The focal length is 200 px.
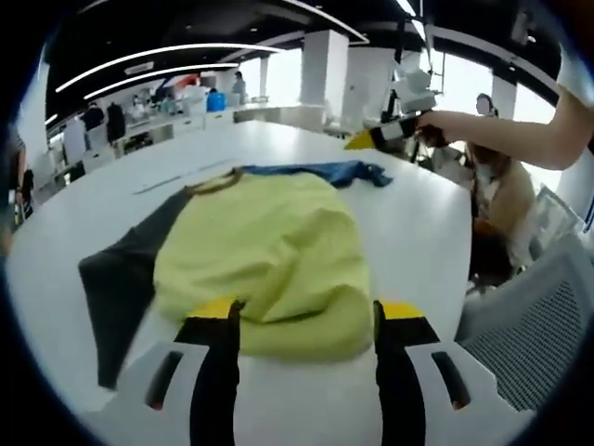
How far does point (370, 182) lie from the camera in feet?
1.347

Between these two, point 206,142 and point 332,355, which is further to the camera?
point 206,142

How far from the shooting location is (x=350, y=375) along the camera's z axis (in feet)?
0.390

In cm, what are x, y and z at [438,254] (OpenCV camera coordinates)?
(19.5, 5.0, 23.5)

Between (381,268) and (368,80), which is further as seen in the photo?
(368,80)

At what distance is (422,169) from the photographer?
0.540m

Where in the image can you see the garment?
(265, 255)

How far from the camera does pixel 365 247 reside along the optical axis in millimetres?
244

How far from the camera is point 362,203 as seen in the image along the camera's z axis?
336 mm

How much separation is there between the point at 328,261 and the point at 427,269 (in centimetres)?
13.7

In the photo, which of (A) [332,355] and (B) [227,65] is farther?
(B) [227,65]

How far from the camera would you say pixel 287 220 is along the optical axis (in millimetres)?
266

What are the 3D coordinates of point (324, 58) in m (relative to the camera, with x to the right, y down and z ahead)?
(0.398, -3.277, 2.981)

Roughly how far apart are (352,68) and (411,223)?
4.903 meters

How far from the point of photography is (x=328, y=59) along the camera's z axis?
296.3cm

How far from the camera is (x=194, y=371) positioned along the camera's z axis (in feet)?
0.148

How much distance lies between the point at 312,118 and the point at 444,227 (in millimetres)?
3303

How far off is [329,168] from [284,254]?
0.310m

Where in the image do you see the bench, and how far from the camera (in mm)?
(408,233), 271 mm
